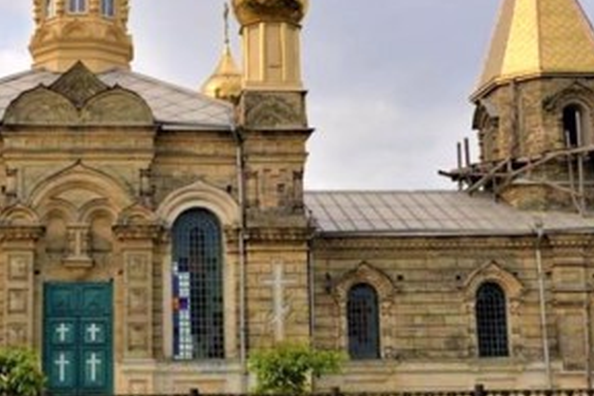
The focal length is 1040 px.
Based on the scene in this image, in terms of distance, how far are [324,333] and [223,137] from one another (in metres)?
5.03

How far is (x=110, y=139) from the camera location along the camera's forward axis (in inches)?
831

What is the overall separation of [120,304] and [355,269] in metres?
5.78

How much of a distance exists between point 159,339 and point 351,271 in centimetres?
516

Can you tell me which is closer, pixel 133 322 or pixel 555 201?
pixel 133 322

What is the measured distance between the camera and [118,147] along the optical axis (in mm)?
21120

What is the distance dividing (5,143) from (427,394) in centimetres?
967

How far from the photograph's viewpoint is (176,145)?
2166 cm

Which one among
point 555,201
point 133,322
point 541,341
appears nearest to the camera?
point 133,322

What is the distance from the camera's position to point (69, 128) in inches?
827

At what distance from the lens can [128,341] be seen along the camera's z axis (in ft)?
66.6

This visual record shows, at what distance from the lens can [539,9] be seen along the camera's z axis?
31.0m

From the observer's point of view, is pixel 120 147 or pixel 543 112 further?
pixel 543 112

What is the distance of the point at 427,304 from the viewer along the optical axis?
23989 millimetres

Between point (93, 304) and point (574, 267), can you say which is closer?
point (93, 304)

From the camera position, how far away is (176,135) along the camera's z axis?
21.6 m

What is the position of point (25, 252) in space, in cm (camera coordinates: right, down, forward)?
(-538, 109, 2030)

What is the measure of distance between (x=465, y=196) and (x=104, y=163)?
10792 mm

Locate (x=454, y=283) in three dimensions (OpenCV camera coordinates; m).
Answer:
(3.55, 1.94, 24.19)

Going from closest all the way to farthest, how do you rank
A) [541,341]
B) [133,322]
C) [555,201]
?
[133,322]
[541,341]
[555,201]

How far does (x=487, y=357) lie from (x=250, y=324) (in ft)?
19.7

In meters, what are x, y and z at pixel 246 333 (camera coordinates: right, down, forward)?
(-1.03, 2.71, 20.94)

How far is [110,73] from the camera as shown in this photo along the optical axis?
25.1 m
